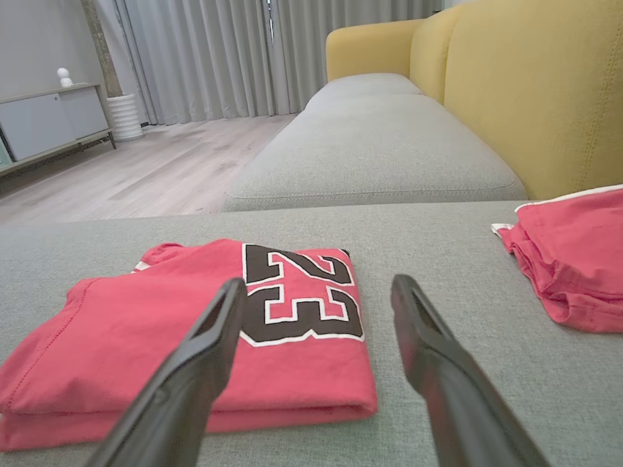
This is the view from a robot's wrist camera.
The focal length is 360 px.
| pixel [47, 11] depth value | 272 centimeters |
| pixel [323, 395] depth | 18 centimeters |
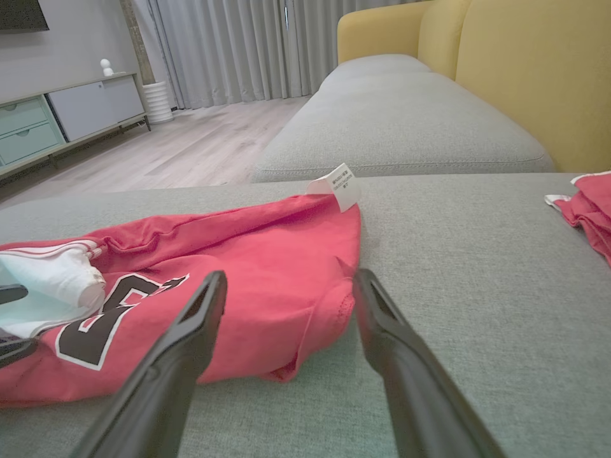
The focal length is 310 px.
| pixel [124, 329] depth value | 16 centimeters |
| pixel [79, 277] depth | 19 centimeters |
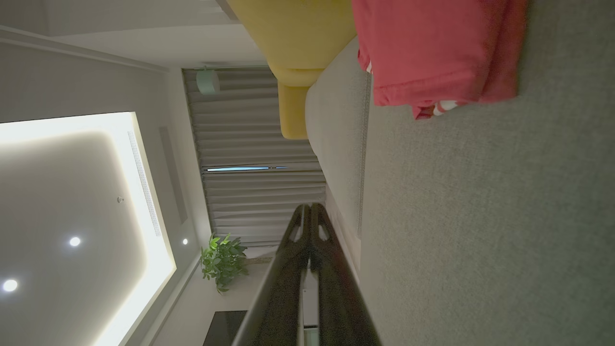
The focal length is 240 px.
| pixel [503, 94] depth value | 12 centimeters |
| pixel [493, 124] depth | 13 centimeters |
